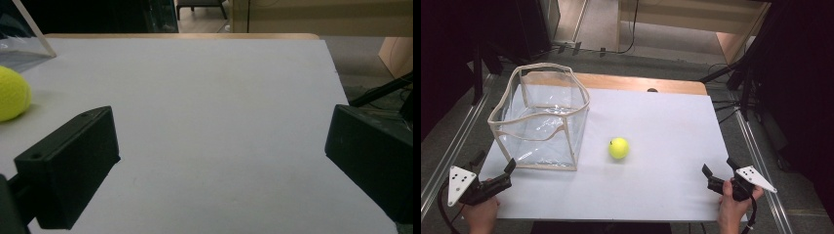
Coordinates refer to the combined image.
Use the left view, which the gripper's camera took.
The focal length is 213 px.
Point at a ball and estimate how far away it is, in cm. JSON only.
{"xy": [11, 92], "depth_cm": 23.7}
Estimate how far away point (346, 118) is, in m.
0.08
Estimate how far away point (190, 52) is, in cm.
37.1
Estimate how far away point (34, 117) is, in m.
0.26
